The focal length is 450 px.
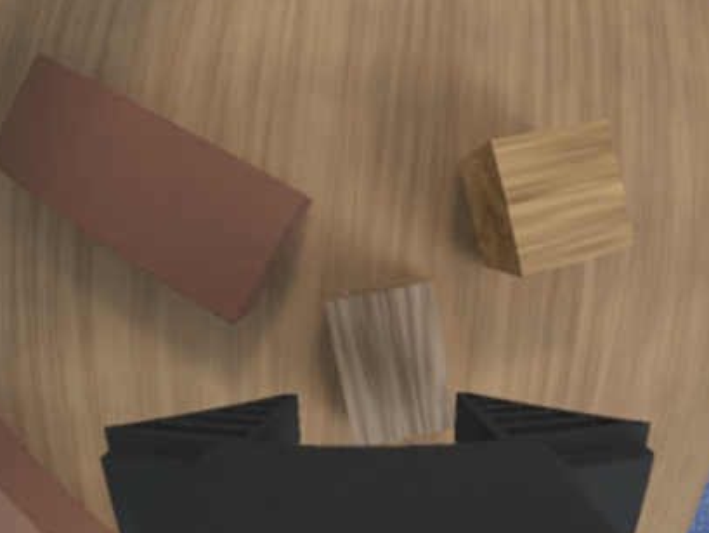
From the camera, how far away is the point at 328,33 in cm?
16.0

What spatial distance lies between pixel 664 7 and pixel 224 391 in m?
0.267

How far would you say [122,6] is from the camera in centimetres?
15.8

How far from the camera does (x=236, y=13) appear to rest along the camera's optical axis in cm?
15.9

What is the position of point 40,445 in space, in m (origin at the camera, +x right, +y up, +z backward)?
(-0.154, -0.086, -0.173)

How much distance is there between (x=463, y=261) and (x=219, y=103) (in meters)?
0.112

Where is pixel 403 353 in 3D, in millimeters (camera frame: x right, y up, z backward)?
(16, -29, -148)

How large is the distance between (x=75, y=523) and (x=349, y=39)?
0.244 meters

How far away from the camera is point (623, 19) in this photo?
0.522 feet

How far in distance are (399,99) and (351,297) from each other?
7.7 cm

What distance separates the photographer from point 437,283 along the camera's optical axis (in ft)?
0.550

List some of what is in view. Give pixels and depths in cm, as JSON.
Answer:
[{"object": "block", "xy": [390, 360], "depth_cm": 14.8}]

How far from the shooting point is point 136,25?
0.521 ft

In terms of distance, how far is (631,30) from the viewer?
0.159m

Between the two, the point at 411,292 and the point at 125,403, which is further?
the point at 125,403

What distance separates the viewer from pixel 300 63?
0.161 m
